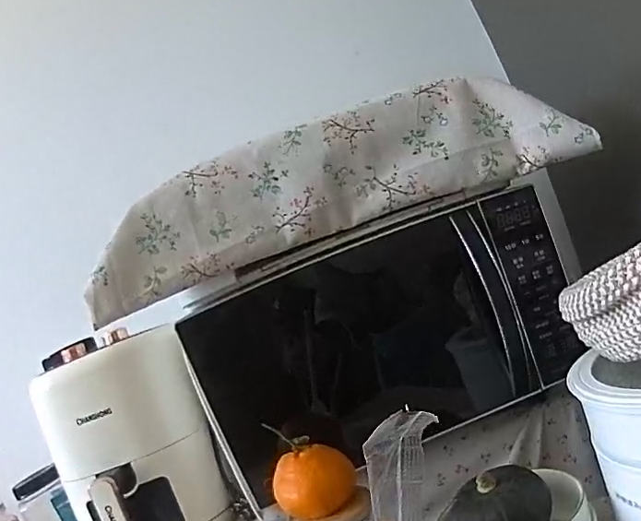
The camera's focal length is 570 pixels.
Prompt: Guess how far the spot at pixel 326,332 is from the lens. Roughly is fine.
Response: 0.62 meters

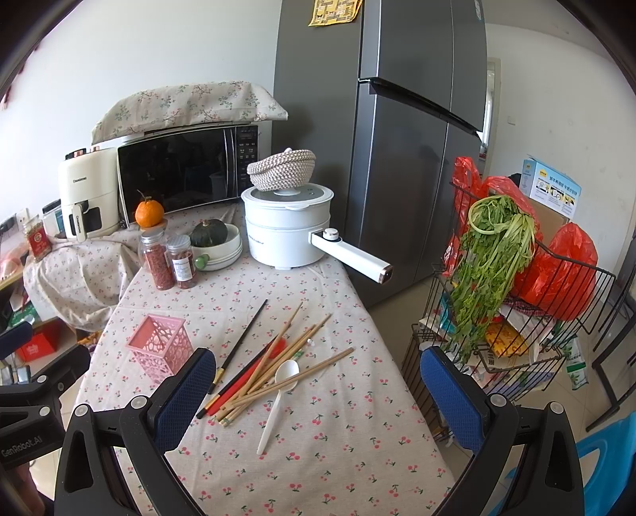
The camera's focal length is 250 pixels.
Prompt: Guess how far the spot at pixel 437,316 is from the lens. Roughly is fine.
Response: 0.56 meters

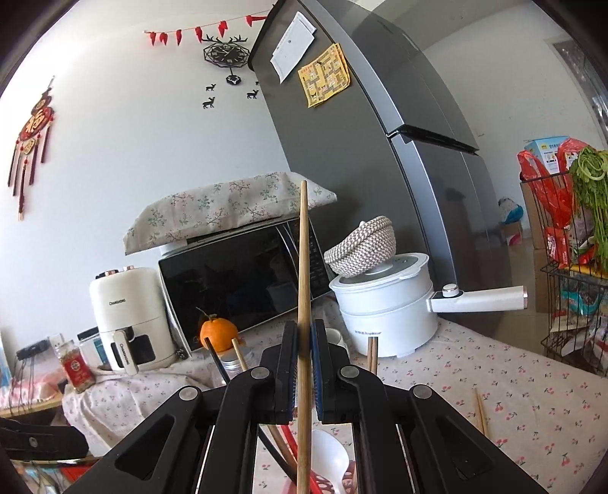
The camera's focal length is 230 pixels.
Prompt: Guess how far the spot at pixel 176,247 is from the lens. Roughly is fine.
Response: 0.50 meters

